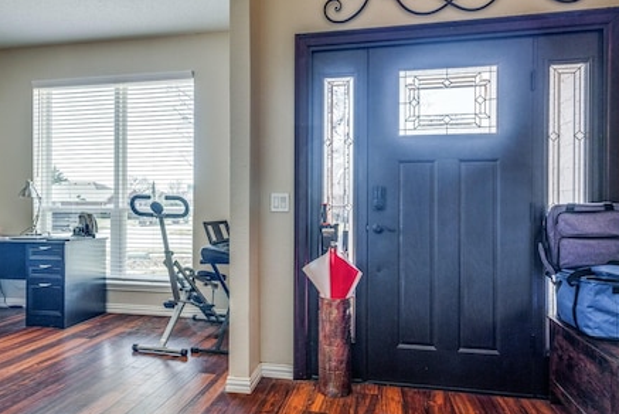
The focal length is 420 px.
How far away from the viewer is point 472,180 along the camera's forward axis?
98.8 inches

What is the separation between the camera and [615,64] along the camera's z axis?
2353mm

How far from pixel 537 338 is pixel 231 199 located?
1949 millimetres

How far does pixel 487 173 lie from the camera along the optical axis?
8.18 ft

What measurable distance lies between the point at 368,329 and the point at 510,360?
2.68 feet

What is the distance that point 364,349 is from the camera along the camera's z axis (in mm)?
2611

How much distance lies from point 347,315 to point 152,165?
9.23ft

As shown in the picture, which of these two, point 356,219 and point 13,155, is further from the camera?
point 13,155

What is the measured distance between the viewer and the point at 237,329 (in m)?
2.46

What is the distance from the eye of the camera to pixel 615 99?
92.8 inches

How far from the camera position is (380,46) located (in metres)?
2.58

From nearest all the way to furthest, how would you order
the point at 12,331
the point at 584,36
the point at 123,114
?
1. the point at 584,36
2. the point at 12,331
3. the point at 123,114

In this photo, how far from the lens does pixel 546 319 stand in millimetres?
2451

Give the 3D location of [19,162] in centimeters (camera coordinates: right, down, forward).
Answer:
(-324, -50, 451)

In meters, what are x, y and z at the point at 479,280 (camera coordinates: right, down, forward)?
(1.00, 0.43, 2.51)

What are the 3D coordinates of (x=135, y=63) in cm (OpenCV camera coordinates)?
(-181, -149, 427)

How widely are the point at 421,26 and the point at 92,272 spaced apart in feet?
12.2

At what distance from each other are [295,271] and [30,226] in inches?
138

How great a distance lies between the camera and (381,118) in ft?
8.47

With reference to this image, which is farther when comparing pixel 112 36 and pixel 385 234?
pixel 112 36

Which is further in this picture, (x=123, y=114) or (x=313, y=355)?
(x=123, y=114)

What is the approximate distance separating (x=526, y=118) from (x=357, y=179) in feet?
3.32

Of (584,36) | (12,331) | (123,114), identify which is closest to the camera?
(584,36)
